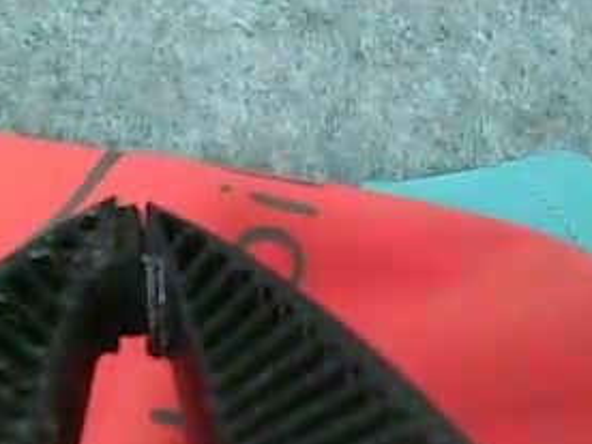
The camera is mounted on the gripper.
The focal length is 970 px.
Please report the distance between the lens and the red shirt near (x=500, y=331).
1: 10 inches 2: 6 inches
2

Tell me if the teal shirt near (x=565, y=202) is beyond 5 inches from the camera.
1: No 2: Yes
2

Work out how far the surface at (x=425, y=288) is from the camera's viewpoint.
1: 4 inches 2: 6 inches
2

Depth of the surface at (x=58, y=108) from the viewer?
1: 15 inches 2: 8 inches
2

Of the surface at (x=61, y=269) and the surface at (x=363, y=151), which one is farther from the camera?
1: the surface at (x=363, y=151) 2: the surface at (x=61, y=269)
1

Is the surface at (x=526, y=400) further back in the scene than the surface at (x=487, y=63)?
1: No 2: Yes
1

